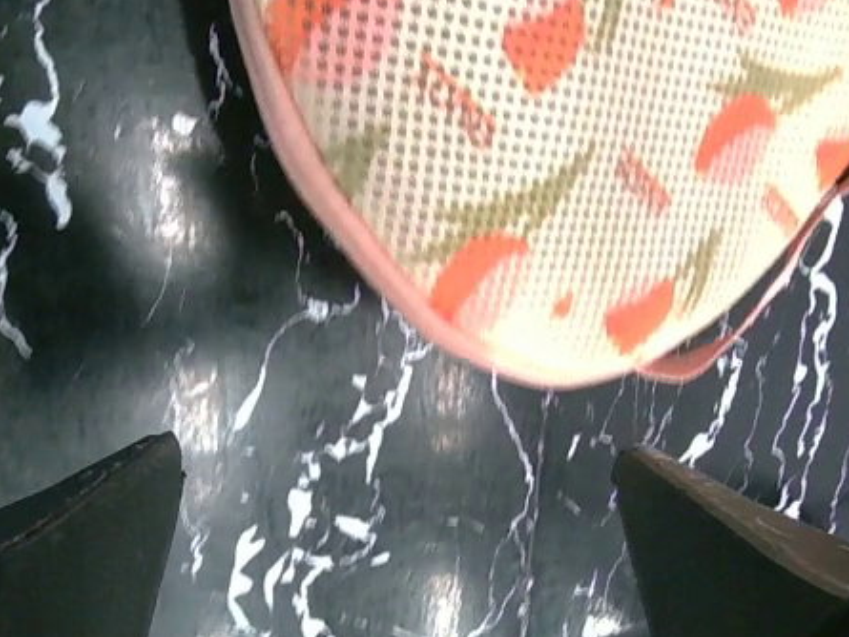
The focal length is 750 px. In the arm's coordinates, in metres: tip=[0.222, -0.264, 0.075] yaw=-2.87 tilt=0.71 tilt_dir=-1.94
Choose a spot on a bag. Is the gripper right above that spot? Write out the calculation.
Bag: pixel (563, 119)
Spot straight below the gripper: (294, 366)
Gap right in the picture: about 0.049 m
Gap up in the picture: about 0.066 m
Picture right, in the arm's axes = (cos(yaw), sin(yaw)) = (cos(-2.87), sin(-2.87)) = (-0.963, -0.268)
Picture up, in the arm's axes = (-sin(yaw), cos(yaw)) = (0.268, -0.963)
Move = gap right * picture right + gap up * picture up = 0.049 * (-0.963, -0.268) + 0.066 * (0.268, -0.963) = (-0.029, -0.077) m
New position = tip + move = (0.222, -0.264) + (-0.029, -0.077) = (0.193, -0.341) m
Length of the move = sqrt((-0.029)^2 + (-0.077)^2) = 0.082 m
Lined up (within 0.02 m)? 0.082 >= 0.02, so no
